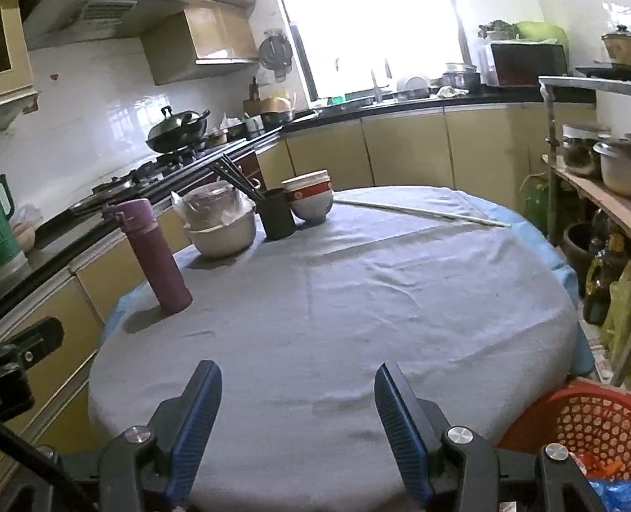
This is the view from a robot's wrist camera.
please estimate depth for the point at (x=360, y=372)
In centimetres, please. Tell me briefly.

Relative to the camera, the point at (x=360, y=372) sits at a depth of 37.8cm.

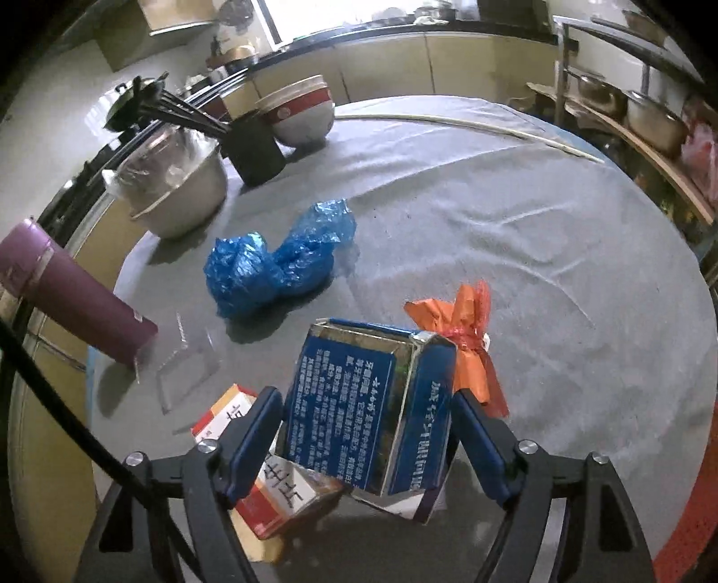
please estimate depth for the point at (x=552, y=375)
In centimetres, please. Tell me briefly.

Relative to the camera, the point at (x=552, y=375) sits at a depth of 14.9cm.

